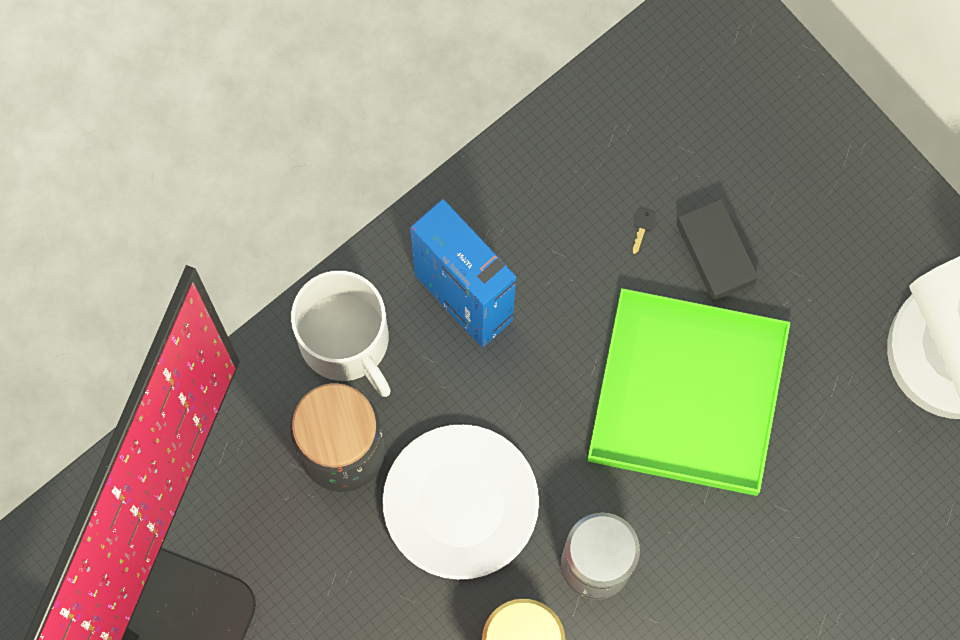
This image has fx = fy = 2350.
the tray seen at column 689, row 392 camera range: 2.2 m.
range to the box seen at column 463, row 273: 2.1 m.
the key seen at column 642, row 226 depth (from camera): 2.3 m.
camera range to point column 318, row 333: 2.2 m.
